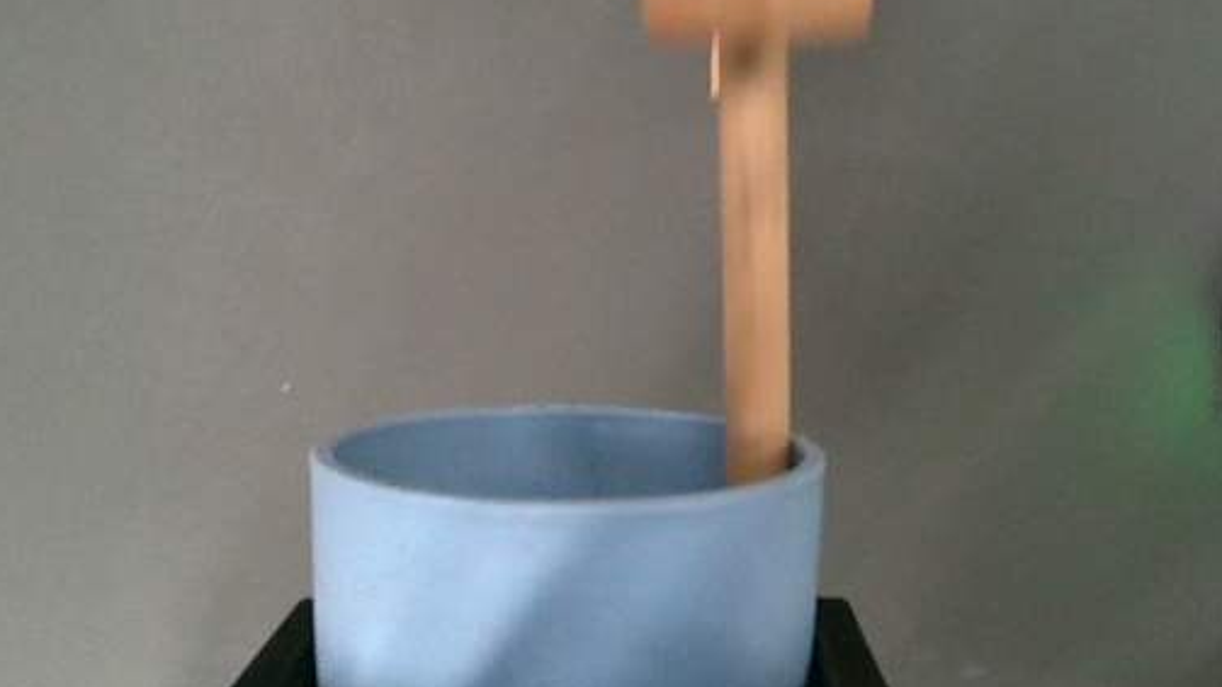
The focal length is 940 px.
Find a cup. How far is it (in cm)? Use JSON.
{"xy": [564, 620], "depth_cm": 11.2}
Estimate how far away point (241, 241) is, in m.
0.534
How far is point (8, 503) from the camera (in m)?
0.675
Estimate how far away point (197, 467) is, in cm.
63.8
